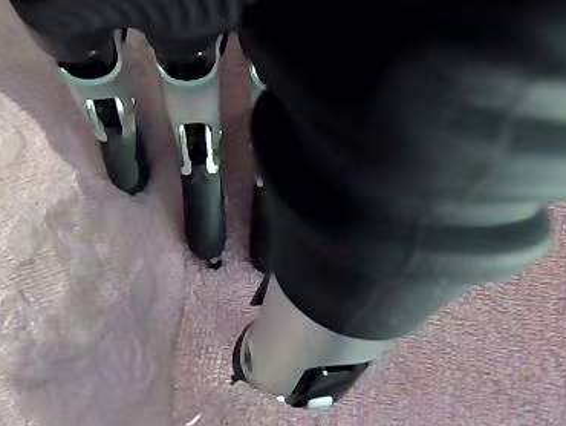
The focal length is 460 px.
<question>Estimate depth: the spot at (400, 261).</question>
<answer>6.3 centimeters</answer>
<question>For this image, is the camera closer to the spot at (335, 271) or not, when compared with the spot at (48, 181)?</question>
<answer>yep</answer>
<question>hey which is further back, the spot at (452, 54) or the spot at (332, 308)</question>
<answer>the spot at (332, 308)</answer>
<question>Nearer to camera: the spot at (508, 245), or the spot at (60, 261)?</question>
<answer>the spot at (508, 245)</answer>
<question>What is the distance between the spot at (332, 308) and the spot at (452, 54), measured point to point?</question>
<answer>4.2 centimeters</answer>
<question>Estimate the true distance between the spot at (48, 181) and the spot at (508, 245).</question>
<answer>13.1 centimeters</answer>
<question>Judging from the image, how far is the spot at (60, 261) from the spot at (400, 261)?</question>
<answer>11.7 centimeters</answer>
